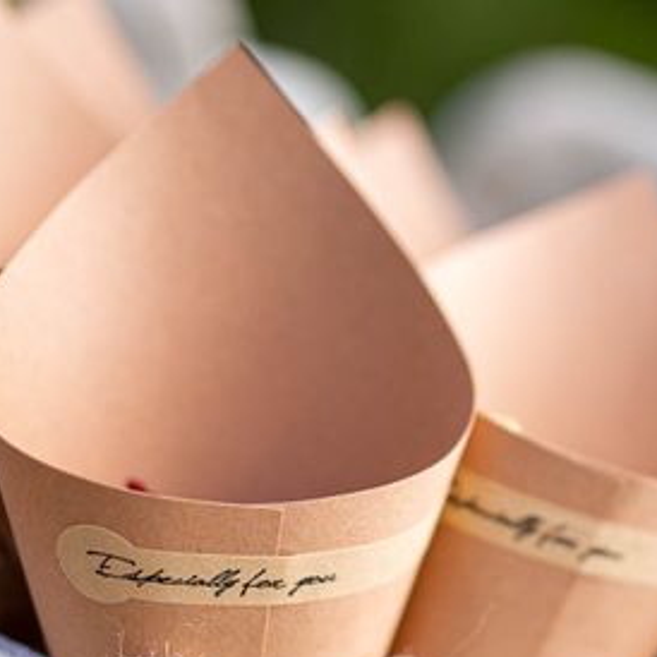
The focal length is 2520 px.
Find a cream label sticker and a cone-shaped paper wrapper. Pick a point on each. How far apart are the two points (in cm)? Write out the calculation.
Cream label sticker: pixel (228, 576), depth ~ 41.9 cm
Cone-shaped paper wrapper: pixel (221, 432), depth ~ 46.2 cm
Offset in the image plane ~ 2.7 cm
Depth offset = 46.2 - 41.9 = 4.3 cm
Straight-line distance = sqrt(offset in the image plane**2 + depth offset**2) = sqrt(2.7**2 + 4.3**2) = 5.1 cm
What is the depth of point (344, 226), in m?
0.455
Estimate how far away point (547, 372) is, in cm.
50.5
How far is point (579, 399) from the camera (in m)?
0.505
